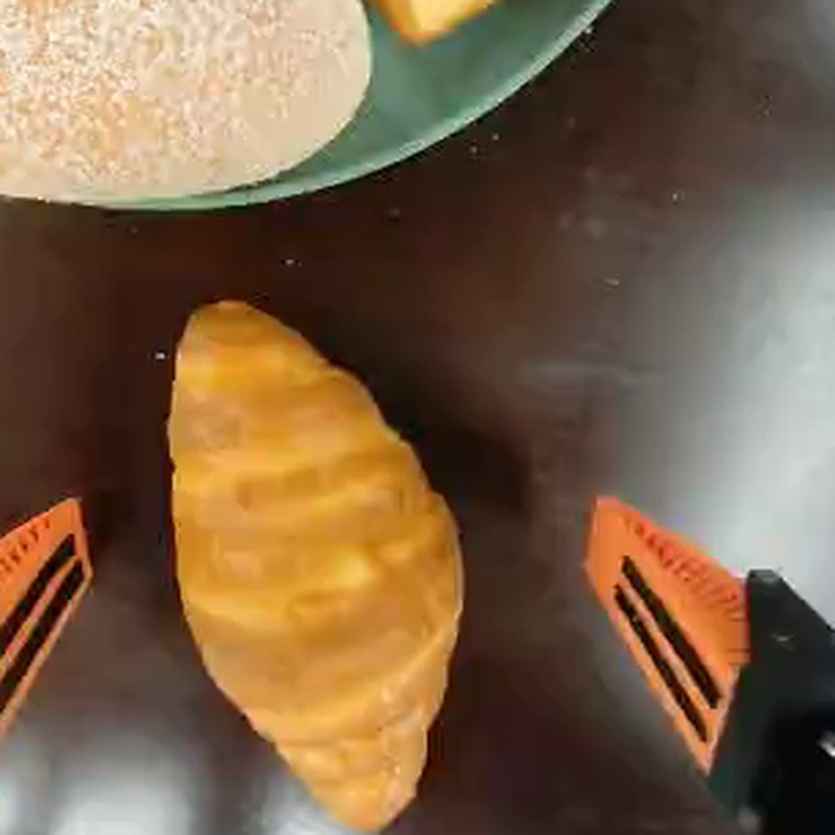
What width must the gripper clear to close on the croissant?
about 6.9cm
how far away is the croissant from the camera in this shot
about 14.1cm
